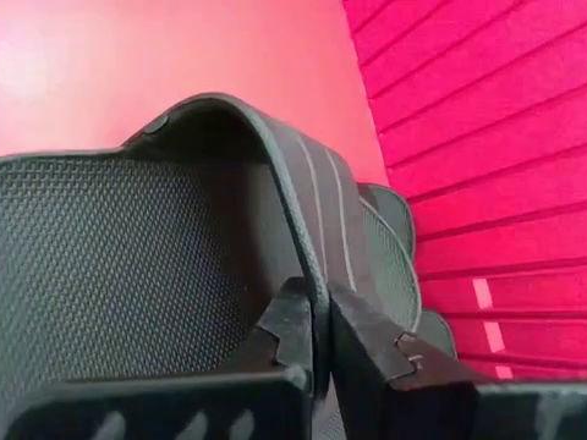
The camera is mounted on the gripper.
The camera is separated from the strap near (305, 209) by 10.1 centimeters.
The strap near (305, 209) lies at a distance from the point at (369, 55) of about 28.2 centimeters.
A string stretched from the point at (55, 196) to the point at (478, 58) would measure 26.6 centimeters.
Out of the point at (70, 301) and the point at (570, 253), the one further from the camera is the point at (570, 253).
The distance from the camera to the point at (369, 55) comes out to 33.9 centimeters.
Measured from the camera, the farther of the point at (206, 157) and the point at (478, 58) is the point at (478, 58).
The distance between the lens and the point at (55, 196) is 13.8 centimeters.
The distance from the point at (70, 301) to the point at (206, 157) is 7.3 centimeters.
